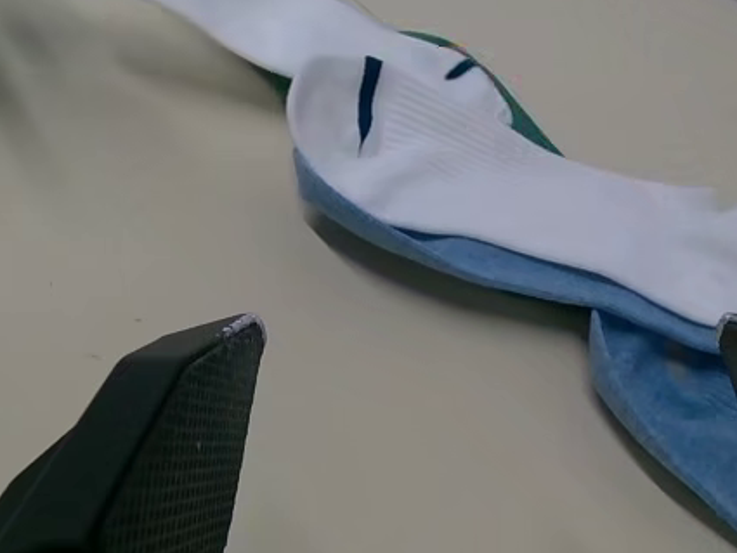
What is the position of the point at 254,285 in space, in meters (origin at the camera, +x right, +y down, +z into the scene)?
(-0.039, 0.003, 0.238)

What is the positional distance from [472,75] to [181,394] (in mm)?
296

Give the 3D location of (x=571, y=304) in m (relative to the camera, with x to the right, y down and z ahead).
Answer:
(0.078, 0.011, 0.258)

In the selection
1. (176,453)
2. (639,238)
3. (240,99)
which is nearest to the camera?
(176,453)

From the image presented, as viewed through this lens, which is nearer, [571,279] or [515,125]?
[571,279]

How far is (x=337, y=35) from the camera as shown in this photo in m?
0.340

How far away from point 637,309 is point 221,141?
184 millimetres

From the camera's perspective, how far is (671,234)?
272mm

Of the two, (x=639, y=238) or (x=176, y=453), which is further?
(x=639, y=238)

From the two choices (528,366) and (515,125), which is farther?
(515,125)

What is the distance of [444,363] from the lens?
0.225 meters

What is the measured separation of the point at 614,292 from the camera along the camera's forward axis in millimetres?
243

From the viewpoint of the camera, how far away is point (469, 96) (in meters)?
0.328

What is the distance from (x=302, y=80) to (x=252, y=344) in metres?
0.199

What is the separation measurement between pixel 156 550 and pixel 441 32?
40.5 cm

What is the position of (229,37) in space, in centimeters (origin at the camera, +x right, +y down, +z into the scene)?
(-6.4, -11.1, 32.2)

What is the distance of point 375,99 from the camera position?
0.980 ft

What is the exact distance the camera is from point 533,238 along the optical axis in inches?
10.20

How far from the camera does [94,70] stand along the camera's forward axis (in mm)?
322

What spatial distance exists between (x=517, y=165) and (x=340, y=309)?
0.376 feet

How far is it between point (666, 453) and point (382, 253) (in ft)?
0.399

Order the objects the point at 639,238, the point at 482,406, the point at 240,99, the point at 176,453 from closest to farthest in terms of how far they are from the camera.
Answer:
the point at 176,453 → the point at 482,406 → the point at 639,238 → the point at 240,99

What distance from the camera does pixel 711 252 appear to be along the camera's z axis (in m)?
0.266
